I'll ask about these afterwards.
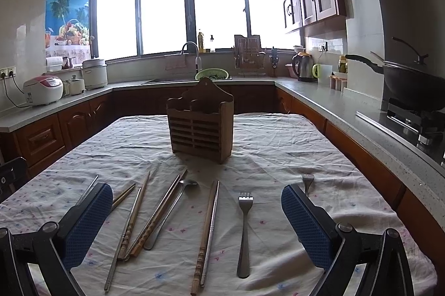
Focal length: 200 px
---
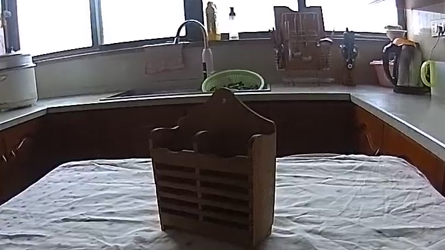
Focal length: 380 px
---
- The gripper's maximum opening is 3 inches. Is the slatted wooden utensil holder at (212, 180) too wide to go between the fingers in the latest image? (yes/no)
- yes
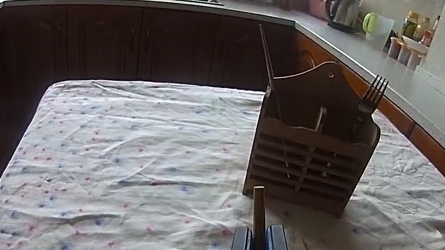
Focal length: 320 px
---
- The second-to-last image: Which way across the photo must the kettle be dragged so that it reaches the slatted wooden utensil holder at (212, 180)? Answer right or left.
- left
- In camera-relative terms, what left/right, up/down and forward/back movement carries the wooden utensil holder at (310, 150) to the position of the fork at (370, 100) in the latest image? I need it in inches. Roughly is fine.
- 3 inches to the right, 3 inches up and 1 inch forward
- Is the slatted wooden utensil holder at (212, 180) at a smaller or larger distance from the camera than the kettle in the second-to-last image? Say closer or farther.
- closer
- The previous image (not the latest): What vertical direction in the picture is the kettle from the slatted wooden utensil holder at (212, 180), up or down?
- up
